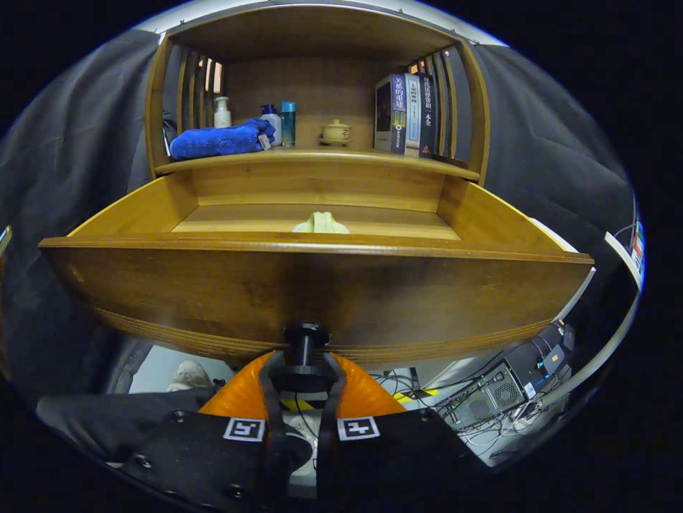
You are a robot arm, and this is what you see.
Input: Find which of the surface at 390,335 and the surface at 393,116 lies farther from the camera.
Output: surface at 393,116
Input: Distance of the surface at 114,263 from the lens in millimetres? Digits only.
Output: 105
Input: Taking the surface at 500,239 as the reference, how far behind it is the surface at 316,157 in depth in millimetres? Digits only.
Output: 43
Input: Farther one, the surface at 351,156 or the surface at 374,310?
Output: surface at 351,156
